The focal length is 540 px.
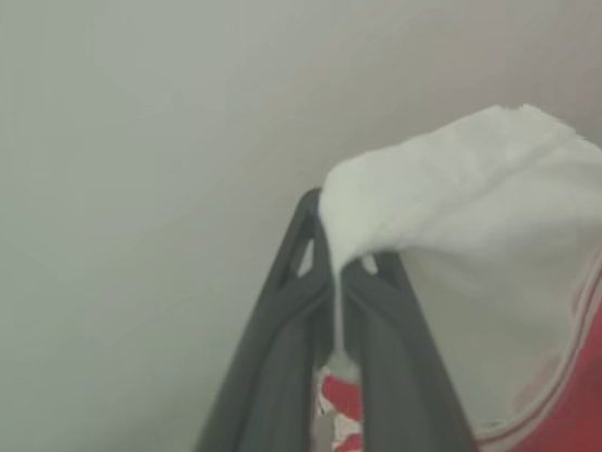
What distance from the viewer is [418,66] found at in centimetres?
35.6

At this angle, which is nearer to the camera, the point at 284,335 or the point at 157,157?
the point at 284,335

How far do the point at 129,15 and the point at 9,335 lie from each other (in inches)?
10.69

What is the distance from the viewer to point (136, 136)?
359 millimetres

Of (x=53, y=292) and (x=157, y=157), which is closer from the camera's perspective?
(x=157, y=157)

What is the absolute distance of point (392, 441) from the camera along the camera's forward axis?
64 millimetres

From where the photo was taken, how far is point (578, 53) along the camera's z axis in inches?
14.43

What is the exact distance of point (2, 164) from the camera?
35.8 centimetres

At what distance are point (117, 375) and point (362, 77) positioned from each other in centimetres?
32.6

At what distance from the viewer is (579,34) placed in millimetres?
358

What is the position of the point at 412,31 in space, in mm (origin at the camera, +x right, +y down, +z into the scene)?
(74, -129, 340)

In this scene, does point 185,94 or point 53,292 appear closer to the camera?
point 185,94

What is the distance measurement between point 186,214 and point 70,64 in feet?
0.42

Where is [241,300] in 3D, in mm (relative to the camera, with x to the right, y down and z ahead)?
(-46, 59, 456)

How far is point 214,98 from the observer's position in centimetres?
35.1

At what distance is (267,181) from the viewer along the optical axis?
39.3cm

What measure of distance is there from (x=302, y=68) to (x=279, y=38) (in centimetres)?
2.5

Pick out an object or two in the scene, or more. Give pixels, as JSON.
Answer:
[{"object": "white sleeve", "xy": [508, 227]}]
